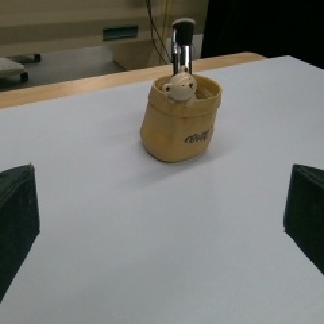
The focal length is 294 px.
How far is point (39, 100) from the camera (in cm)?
47.2
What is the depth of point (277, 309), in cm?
20.9
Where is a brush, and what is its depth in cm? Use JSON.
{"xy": [183, 42], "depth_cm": 33.0}
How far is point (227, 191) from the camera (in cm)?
30.3
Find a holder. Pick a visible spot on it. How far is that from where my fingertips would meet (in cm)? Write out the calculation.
Where the fingertips would meet: pixel (156, 181), depth ≈ 11.4 cm
Holder: pixel (180, 118), depth ≈ 29.8 cm
Forward = object depth - fingertip depth = 29.8 - 11.4 = 18.4 cm
Right of the fingertips ≈ 4.0 cm
Down from the fingertips ≈ -5.2 cm
Distance = √(forward² + right² + down²) = √(18.4² + 4.0² + (-5.2)²) = 19.5 cm
